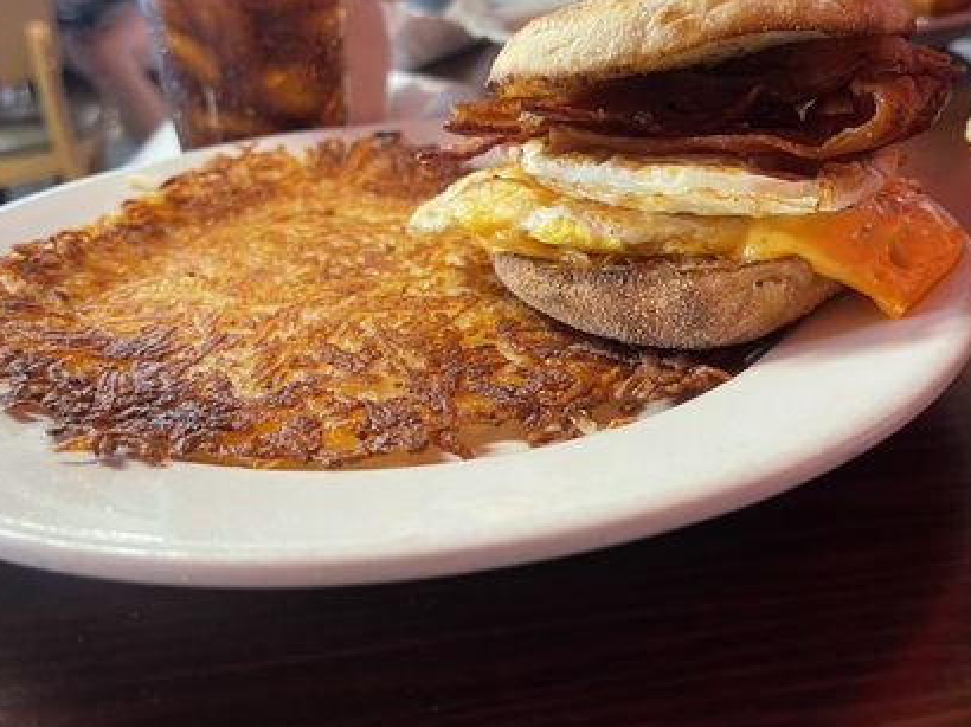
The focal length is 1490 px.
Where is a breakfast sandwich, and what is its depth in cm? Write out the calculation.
Location: (706, 155)
Edge pixels: (413, 216), (939, 112)
Size in pixels = √((939 - 413)² + (216 - 112)²) = 536 px
Real size ≈ 12.5 cm
Depth = focal length · real size / size in pixels = 1490 · 12.5 / 536 = 34.7 cm
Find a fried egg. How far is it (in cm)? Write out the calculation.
Location: (699, 181)
Edge pixels: (519, 166), (875, 190)
Size in pixels = √((875 - 519)² + (190 - 166)²) = 357 px
Real size ≈ 8.2 cm
Depth = focal length · real size / size in pixels = 1490 · 8.2 / 357 = 34.2 cm
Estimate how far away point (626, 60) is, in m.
0.331
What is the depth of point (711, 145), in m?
0.341
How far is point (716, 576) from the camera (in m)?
0.284
